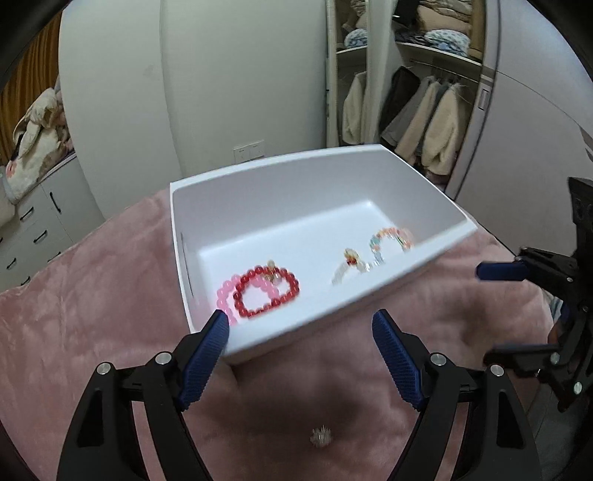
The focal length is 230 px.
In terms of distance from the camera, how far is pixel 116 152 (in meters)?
0.551

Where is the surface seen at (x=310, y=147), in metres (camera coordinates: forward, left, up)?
(1.272, -0.072, 0.656)

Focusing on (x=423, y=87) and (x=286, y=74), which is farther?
(x=423, y=87)

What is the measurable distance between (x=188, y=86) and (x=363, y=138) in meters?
1.328

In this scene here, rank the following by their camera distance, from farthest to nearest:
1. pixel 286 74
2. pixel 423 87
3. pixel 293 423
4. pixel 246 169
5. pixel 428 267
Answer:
pixel 423 87 → pixel 286 74 → pixel 428 267 → pixel 246 169 → pixel 293 423

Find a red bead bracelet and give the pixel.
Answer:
(267, 292)

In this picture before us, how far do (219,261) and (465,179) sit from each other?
1488 mm

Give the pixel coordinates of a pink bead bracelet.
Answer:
(226, 296)

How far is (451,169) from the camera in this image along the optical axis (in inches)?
47.07

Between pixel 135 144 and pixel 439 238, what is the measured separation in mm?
902

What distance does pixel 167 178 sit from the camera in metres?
0.765

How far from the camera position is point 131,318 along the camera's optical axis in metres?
0.198

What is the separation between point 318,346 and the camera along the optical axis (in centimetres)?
20.1

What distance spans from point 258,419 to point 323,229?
0.800 ft

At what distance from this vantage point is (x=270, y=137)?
108.1 centimetres

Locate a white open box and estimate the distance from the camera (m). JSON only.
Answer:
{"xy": [371, 174], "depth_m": 0.312}

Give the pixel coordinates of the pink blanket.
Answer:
[93, 296]

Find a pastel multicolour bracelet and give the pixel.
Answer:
(393, 234)

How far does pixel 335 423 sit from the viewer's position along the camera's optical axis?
15.9 cm

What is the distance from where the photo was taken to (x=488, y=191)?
0.978 m

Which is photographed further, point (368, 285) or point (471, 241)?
point (471, 241)

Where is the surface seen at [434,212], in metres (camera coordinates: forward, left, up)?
(0.247, -0.172, 0.054)
